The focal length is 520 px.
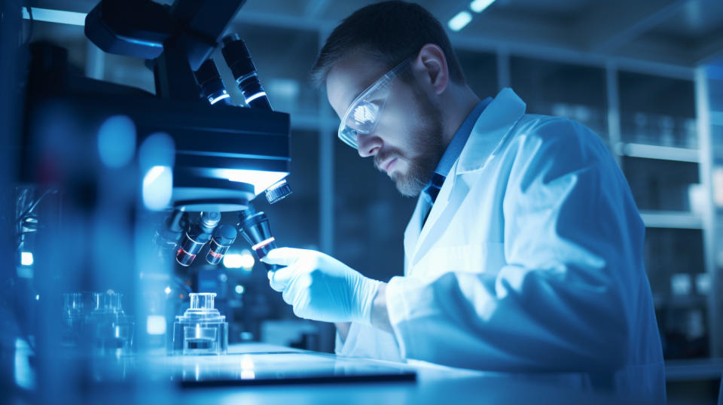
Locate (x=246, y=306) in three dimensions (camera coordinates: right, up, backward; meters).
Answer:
(-0.44, -0.40, -1.98)

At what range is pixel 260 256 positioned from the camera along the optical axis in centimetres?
108

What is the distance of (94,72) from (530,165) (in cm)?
318

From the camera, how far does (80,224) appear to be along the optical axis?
84cm

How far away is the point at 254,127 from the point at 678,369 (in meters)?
4.30

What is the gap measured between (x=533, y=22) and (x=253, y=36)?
7.38 ft

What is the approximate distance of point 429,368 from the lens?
89cm

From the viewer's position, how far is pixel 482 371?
0.85m

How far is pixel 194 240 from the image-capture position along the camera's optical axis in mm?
968

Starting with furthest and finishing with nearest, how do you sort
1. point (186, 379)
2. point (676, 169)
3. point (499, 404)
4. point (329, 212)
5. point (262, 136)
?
1. point (676, 169)
2. point (329, 212)
3. point (262, 136)
4. point (186, 379)
5. point (499, 404)

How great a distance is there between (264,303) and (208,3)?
9.10 feet

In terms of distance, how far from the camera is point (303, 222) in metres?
3.97

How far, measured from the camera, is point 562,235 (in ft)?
3.03

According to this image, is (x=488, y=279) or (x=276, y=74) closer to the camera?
(x=488, y=279)

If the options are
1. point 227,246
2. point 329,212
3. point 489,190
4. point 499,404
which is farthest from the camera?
point 329,212

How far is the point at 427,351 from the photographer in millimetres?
867

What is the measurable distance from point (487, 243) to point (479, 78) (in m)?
3.46

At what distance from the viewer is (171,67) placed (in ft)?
2.84

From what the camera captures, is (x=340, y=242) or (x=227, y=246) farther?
(x=340, y=242)

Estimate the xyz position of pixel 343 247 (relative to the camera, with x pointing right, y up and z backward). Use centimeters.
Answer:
(-14, -33, -387)

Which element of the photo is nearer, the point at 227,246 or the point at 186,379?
the point at 186,379

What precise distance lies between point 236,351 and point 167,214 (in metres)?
0.50

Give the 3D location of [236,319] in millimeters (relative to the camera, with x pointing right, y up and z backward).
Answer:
(-473, -445, -1976)
